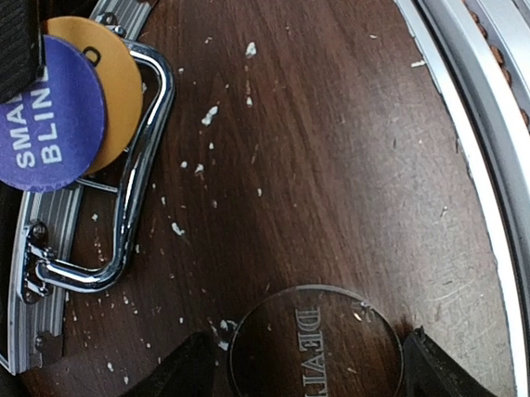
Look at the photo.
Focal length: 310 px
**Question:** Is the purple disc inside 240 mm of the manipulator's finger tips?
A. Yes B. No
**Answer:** A

